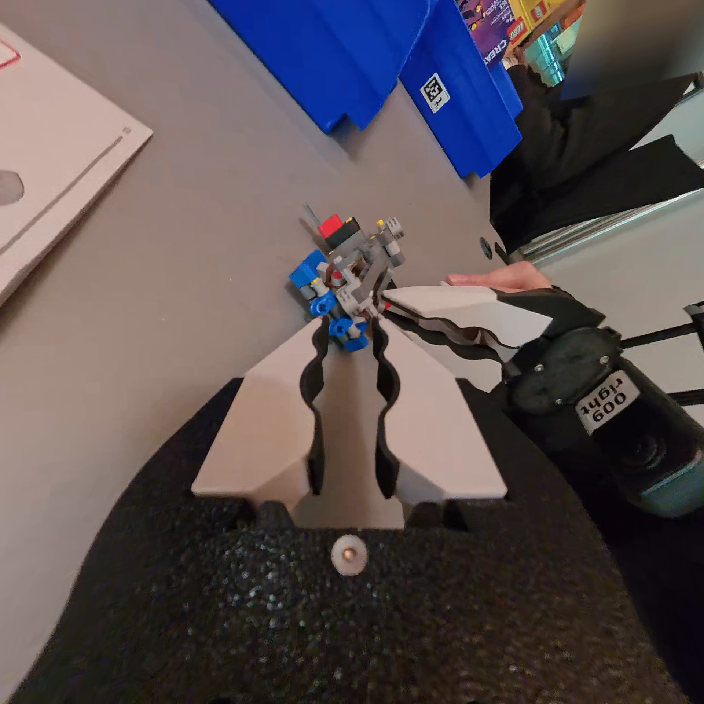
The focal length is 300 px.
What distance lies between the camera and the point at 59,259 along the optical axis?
11.0 centimetres

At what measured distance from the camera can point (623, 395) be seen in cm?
18.1

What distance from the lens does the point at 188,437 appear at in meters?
0.075

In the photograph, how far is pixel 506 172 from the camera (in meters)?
0.818

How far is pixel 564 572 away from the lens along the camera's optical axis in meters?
0.051

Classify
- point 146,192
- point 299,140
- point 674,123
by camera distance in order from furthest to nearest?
point 674,123
point 299,140
point 146,192

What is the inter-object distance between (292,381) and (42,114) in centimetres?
14.6

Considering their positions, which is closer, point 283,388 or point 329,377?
point 283,388

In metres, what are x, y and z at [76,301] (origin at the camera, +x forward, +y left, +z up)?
(0.109, 0.102, 0.019)

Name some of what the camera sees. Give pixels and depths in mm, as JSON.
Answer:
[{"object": "grey table", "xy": [152, 285], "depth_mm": 128}, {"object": "white printed sheet", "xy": [57, 152], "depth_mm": 115}]

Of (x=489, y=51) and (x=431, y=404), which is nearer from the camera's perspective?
(x=431, y=404)

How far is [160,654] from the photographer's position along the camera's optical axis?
4.0 cm

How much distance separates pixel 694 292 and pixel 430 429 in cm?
341.9

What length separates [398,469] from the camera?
69 millimetres

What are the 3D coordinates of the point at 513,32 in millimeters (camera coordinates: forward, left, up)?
(411, -225, 446)

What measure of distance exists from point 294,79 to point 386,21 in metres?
0.075

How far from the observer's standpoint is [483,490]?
0.064 metres

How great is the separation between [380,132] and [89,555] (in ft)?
1.232
